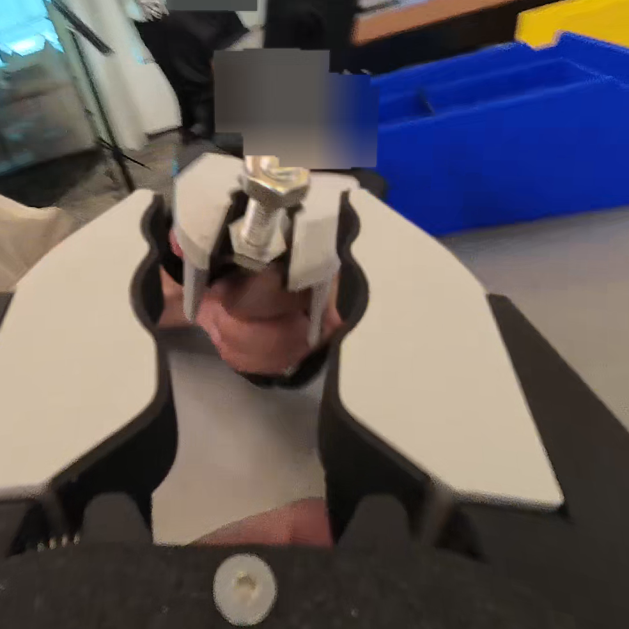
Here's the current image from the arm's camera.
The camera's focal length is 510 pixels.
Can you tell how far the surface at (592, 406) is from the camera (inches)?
~3 inches

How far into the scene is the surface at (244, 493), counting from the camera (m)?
~0.27 metres

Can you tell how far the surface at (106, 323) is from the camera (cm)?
~8 centimetres

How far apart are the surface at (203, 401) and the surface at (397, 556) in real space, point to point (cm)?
~29 centimetres

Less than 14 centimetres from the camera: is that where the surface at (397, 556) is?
yes

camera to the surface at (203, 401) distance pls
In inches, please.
~13 inches

